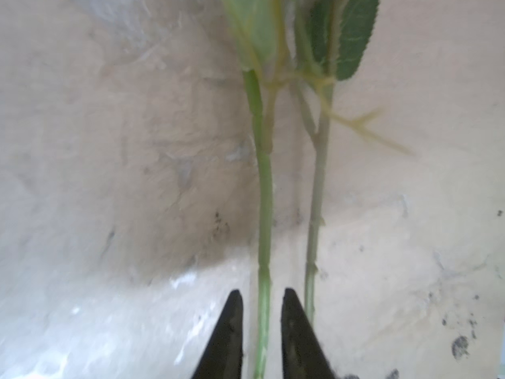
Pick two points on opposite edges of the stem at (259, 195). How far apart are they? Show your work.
True size ≈ 12.3 cm
Edges: (256, 74), (264, 371)
Size in pixels = √((264 - 256)² + (371 - 74)²) = 297 px
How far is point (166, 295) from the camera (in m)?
0.10
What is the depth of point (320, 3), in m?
0.11
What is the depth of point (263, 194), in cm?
11.1
